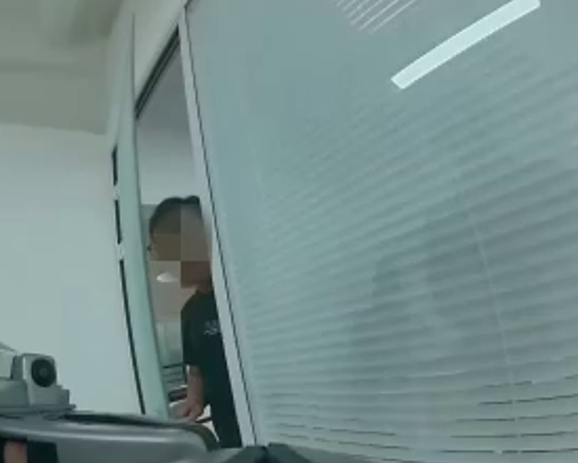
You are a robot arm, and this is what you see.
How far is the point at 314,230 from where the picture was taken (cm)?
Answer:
Its depth is about 57.7 cm.
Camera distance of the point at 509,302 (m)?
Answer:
The depth is 0.338 m.
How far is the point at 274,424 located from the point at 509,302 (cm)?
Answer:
approx 53.8 cm
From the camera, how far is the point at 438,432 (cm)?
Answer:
Around 37.7 cm.
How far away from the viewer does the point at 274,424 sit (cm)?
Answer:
Roughly 62.1 cm.
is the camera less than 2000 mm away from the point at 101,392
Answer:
Yes.
